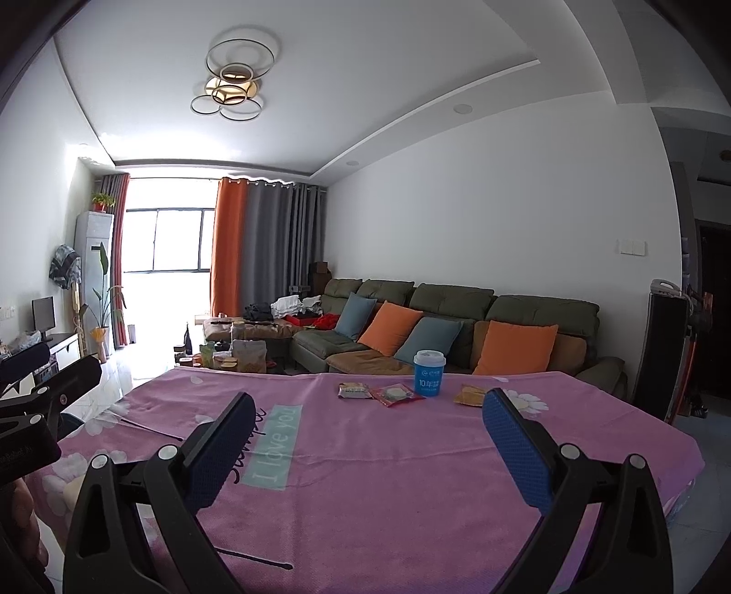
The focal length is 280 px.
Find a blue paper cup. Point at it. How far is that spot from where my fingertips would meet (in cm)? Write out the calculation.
Where the fingertips would meet: at (370, 394), depth ≈ 12.9 cm
Blue paper cup: at (429, 372), depth ≈ 49.1 cm
Ahead = object depth - fingertip depth = 49.1 - 12.9 = 36.2 cm
Right of the fingertips ≈ 10.9 cm
Down from the fingertips ≈ 6.2 cm
Total distance = √(ahead² + right² + down²) = √(36.2² + 10.9² + 6.2²) = 38.3 cm
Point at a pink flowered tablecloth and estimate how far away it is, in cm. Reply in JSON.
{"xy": [365, 457], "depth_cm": 30.2}
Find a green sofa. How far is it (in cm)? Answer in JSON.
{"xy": [457, 330], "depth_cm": 167.1}
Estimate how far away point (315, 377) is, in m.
0.541
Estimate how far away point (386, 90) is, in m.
1.711
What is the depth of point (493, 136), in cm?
173.9
